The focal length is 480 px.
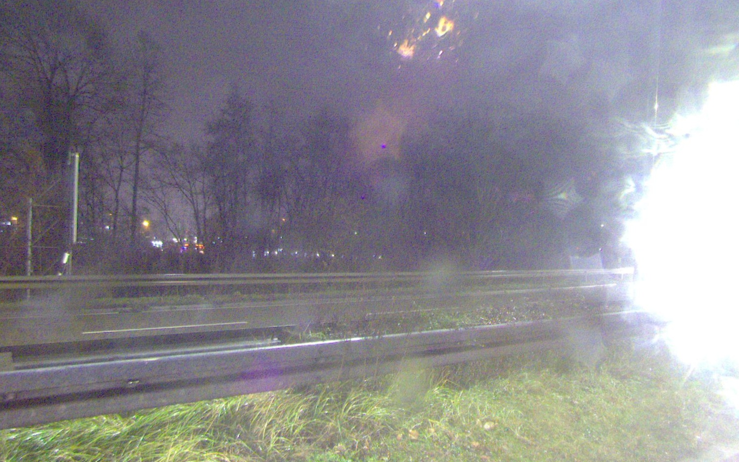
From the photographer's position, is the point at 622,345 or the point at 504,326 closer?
the point at 504,326

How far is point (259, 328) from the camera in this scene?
27.1ft

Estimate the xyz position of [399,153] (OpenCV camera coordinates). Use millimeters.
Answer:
(3434, -8822, 58148)

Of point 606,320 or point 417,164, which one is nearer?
point 606,320

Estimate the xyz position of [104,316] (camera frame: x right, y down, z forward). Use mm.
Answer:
(-5463, 1687, 9612)

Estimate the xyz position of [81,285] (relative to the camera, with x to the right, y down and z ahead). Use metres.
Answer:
(-7.80, 1.40, 12.63)

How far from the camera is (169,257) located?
17.7 metres

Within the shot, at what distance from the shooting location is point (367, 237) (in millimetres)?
27007

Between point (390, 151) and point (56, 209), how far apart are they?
48385 millimetres

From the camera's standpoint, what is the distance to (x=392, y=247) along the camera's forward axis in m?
22.7

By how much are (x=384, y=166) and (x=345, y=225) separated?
102 feet

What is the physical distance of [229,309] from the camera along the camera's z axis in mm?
11369

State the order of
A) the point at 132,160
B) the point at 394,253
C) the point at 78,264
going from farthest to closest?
the point at 132,160 → the point at 394,253 → the point at 78,264

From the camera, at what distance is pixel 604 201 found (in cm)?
3851

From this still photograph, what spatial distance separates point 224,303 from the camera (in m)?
12.9

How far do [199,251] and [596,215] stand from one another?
31.9 meters

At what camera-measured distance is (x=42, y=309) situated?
10.7 meters

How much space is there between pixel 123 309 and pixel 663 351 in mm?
11107

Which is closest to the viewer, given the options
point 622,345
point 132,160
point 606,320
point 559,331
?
point 559,331

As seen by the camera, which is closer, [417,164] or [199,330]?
[199,330]

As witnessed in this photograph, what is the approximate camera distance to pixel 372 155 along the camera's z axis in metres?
50.2

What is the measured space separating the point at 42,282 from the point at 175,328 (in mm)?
5457

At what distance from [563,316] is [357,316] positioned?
2202 mm
